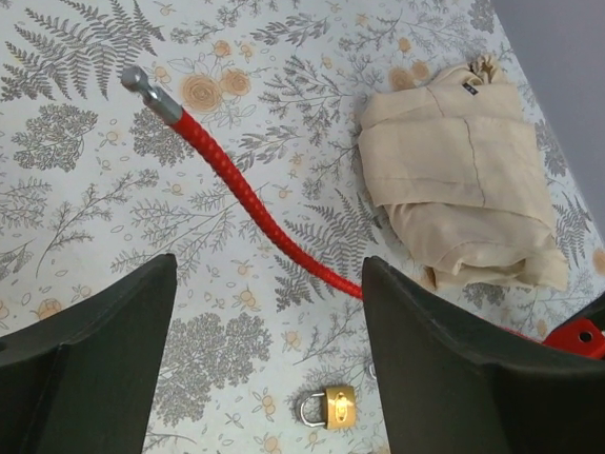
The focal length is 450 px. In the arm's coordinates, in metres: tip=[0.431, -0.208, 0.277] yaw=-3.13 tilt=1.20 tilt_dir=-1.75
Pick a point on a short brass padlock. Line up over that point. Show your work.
Short brass padlock: pixel (337, 396)
Where the gripper would land: (135, 308)
Error right in the picture ~ 0.189 m
Error up in the picture ~ -0.076 m
Picture right, in the arm's axes = (cos(yaw), sin(yaw)) = (cos(-3.13), sin(-3.13)) = (-1.000, -0.012)
Picture up, in the arm's axes = (-sin(yaw), cos(yaw)) = (0.012, -1.000)
Move = error right * picture right + error up * picture up = 0.189 * (-1.000, -0.012) + (-0.076) * (0.012, -1.000) = (-0.190, 0.074) m
Goal = tip + move = (0.431, -0.208) + (-0.190, 0.074) = (0.241, -0.134) m
Distance to move = sqrt((-0.190)**2 + 0.074**2) = 0.204 m
Already lined up (within 0.02 m)? 0.204 >= 0.02, so no
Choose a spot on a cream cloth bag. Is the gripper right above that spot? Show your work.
Cream cloth bag: pixel (455, 177)
Where the gripper would land: (135, 308)
Error right in the picture ~ 0.308 m
Error up in the picture ~ 0.141 m
Picture right, in the arm's axes = (cos(yaw), sin(yaw)) = (cos(-3.13), sin(-3.13)) = (-1.000, -0.012)
Picture up, in the arm's axes = (-sin(yaw), cos(yaw)) = (0.012, -1.000)
Move = error right * picture right + error up * picture up = 0.308 * (-1.000, -0.012) + 0.141 * (0.012, -1.000) = (-0.306, -0.145) m
Goal = tip + move = (0.431, -0.208) + (-0.306, -0.145) = (0.125, -0.353) m
Distance to move = sqrt((-0.306)**2 + (-0.145)**2) = 0.339 m
Lined up (within 0.02 m)? 0.339 >= 0.02, so no
